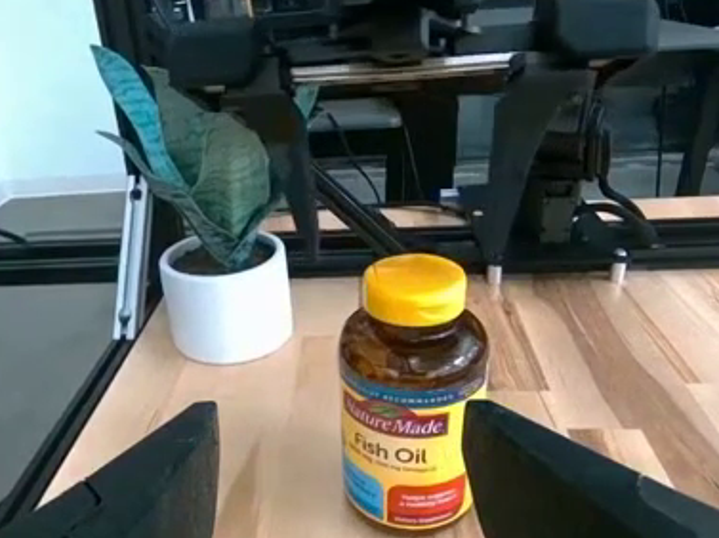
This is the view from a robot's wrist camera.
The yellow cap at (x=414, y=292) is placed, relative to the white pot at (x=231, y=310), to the right in this shot.
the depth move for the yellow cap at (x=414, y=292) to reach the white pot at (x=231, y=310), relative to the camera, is farther
